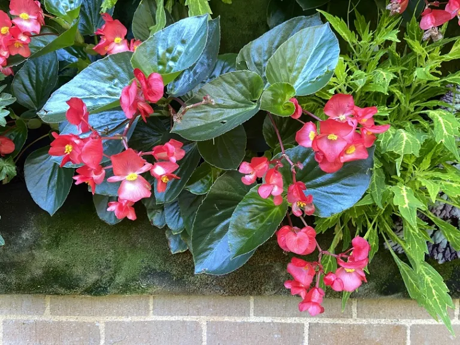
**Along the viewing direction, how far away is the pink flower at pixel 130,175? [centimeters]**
Somewhere near 64.6 centimeters.

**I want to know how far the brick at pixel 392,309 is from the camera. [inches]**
Somewhere near 41.4 inches.

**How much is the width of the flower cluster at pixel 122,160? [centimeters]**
About 17.1 centimeters.

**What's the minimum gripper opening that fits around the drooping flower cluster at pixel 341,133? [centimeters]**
Something like 9.8 centimeters.

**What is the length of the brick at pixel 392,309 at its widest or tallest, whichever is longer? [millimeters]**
Probably 198 millimeters.

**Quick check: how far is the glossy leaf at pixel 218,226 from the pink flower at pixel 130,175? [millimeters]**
approx 207 millimeters

